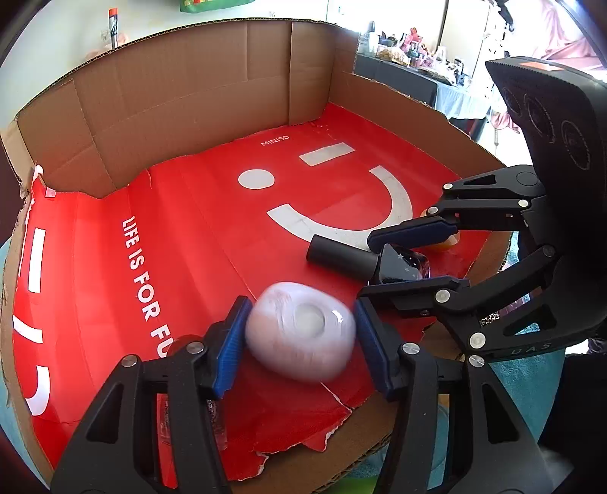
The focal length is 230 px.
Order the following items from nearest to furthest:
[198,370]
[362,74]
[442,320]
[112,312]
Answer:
[198,370], [442,320], [112,312], [362,74]

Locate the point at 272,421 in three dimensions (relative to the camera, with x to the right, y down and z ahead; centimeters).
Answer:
(-1.4, 8.4, 8.7)

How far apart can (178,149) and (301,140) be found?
0.135 m

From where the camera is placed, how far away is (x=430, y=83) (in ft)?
2.362

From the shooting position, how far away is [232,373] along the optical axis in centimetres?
7.9

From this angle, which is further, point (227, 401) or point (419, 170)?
point (419, 170)

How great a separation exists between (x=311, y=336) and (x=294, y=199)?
0.388 feet

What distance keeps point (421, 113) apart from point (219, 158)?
206 mm

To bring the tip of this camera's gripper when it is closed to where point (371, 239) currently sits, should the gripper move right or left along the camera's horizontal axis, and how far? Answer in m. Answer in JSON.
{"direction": "right", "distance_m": 0.046}

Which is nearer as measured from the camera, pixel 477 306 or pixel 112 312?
pixel 477 306

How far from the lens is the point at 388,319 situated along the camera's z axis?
12.5cm

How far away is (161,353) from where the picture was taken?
10.2cm

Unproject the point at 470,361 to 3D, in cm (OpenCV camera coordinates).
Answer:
(6.1, 4.3, 6.0)

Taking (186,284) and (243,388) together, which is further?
(186,284)

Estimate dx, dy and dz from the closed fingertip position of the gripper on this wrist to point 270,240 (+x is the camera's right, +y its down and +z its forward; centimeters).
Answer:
(-2.0, -3.6, 2.4)

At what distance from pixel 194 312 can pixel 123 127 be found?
0.570ft

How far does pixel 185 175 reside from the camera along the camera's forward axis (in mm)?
188

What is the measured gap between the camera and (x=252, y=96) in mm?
209

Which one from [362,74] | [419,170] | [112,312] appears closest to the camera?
[112,312]

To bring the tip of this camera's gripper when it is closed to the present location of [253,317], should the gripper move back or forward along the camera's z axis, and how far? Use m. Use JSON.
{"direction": "back", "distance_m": 0.034}

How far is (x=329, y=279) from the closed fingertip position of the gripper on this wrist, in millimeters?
23

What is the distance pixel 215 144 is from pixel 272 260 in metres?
0.160

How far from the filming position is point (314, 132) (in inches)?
10.26

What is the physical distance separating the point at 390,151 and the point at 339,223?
0.125m

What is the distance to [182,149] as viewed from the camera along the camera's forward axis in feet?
0.667

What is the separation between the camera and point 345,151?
0.241 meters

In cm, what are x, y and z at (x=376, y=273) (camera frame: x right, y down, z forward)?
(4.2, 1.7, 12.7)
